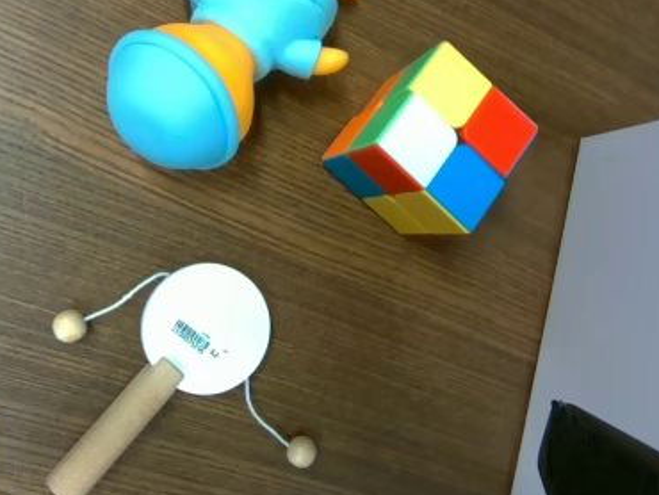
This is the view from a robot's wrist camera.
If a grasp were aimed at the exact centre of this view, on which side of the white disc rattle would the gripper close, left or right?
Right.
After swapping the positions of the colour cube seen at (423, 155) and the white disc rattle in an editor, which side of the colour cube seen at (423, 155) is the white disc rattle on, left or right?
Right.
